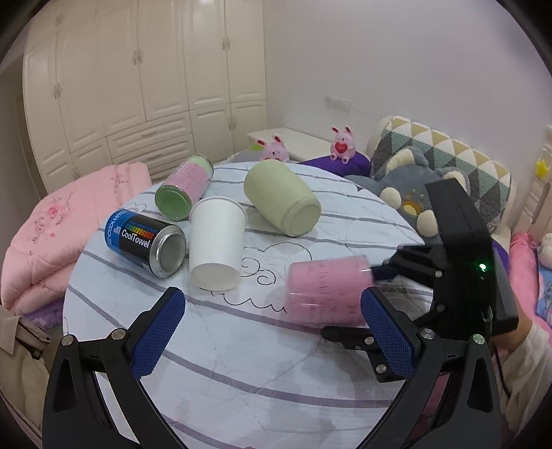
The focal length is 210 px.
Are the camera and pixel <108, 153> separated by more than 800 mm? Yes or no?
yes
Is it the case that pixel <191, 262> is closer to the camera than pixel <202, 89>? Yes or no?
yes
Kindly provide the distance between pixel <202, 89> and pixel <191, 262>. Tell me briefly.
My estimate is 1894 mm.
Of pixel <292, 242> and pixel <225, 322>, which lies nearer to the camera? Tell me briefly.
The closer one is pixel <225, 322>.
